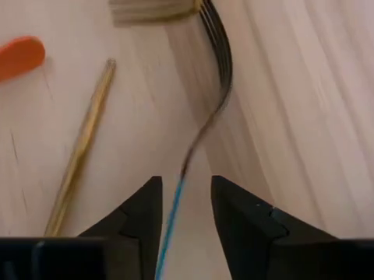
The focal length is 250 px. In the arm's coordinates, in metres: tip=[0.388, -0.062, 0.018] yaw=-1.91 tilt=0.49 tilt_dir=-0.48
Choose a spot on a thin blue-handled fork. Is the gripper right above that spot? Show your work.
Thin blue-handled fork: at (191, 155)
Spot straight below the gripper: (183, 182)
Error right in the picture: about 0.004 m
Error up in the picture: about 0.014 m
Picture right, in the arm's axes = (cos(yaw), sin(yaw)) = (cos(-1.91), sin(-1.91)) = (-0.333, -0.943)
Picture up, in the arm's axes = (-sin(yaw), cos(yaw)) = (0.943, -0.333)
Move = error right * picture right + error up * picture up = 0.004 * (-0.333, -0.943) + 0.014 * (0.943, -0.333) = (0.012, -0.008) m
New position = tip + move = (0.388, -0.062) + (0.012, -0.008) = (0.400, -0.070) m
Length of the move = sqrt(0.012^2 + (-0.008)^2) = 0.014 m
Lined up (within 0.02 m)? 0.014 < 0.02, so yes
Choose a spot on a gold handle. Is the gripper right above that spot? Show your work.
Gold handle: at (78, 155)
Spot straight below the gripper: (183, 182)
Error right in the picture: about -0.054 m
Error up in the picture: about 0.013 m
Picture right, in the arm's axes = (cos(yaw), sin(yaw)) = (cos(-1.91), sin(-1.91)) = (-0.333, -0.943)
Picture up, in the arm's axes = (-sin(yaw), cos(yaw)) = (0.943, -0.333)
Move = error right * picture right + error up * picture up = -0.054 * (-0.333, -0.943) + 0.013 * (0.943, -0.333) = (0.030, 0.047) m
New position = tip + move = (0.388, -0.062) + (0.030, 0.047) = (0.418, -0.015) m
Length of the move = sqrt(0.030^2 + 0.047^2) = 0.056 m
Lined up (within 0.02 m)? 0.056 >= 0.02, so no
